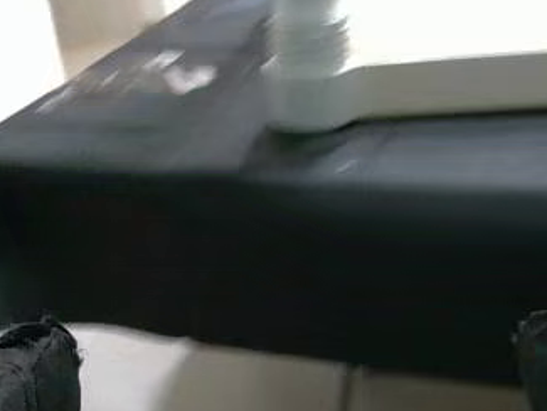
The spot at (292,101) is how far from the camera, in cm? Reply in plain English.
Looks like 37.5 cm.
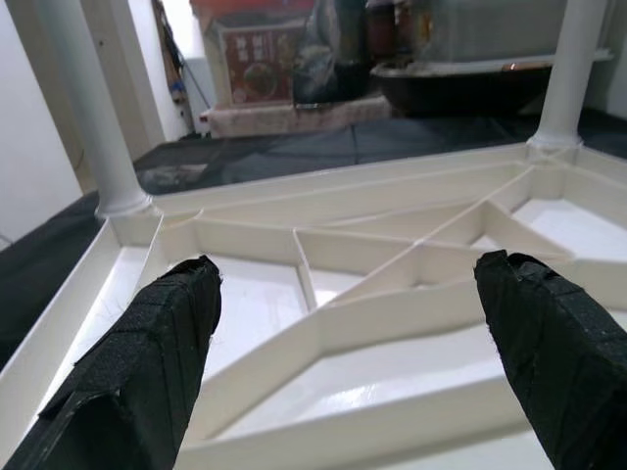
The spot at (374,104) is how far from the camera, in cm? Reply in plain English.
Looks like 98.8 cm.
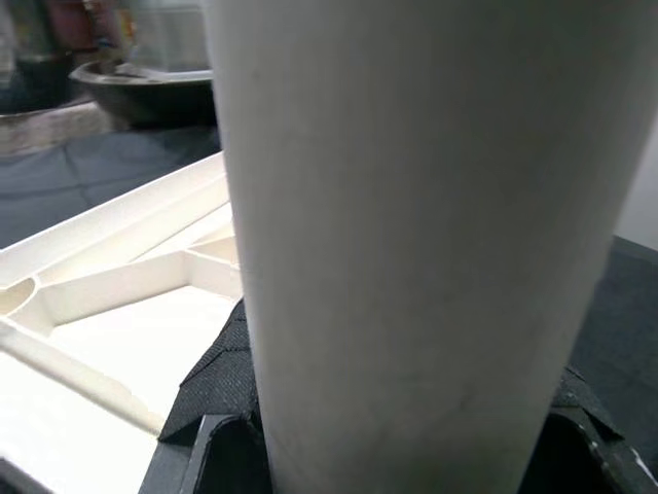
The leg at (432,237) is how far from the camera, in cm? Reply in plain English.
Looks like 5.2 cm.
